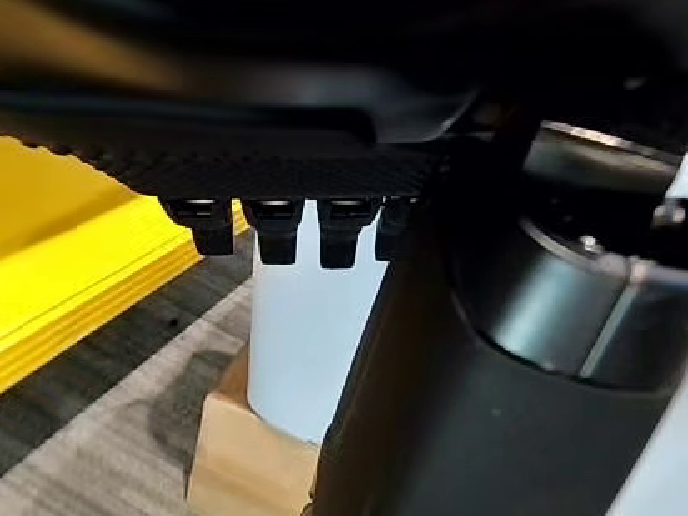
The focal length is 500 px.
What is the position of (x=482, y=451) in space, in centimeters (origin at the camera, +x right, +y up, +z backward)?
(1.7, -2.4, -6.1)

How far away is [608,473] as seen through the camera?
62 mm

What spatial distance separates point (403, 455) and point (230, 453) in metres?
0.47

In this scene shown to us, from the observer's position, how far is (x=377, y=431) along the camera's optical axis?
0.227 feet

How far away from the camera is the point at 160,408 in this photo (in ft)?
2.04

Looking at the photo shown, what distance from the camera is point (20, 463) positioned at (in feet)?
1.72

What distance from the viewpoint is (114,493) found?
52.4 centimetres

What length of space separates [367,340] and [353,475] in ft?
0.07

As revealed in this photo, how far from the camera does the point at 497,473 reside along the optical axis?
0.203 ft

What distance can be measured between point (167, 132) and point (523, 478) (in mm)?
60

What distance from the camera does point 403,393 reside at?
0.07m

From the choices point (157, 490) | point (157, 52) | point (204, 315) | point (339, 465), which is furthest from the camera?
point (204, 315)

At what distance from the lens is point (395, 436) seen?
66 millimetres

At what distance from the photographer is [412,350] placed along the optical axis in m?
0.06

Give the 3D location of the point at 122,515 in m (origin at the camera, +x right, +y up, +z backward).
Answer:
(-0.239, -0.276, -0.510)

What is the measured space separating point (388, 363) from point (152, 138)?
42mm

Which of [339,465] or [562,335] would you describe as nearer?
[562,335]

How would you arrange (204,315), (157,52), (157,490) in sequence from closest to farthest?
(157,52) → (157,490) → (204,315)

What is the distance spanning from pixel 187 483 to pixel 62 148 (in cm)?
57.7

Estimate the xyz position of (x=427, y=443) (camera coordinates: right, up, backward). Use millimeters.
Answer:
(10, -24, -63)

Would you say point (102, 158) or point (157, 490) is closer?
point (102, 158)

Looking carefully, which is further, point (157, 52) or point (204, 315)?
point (204, 315)
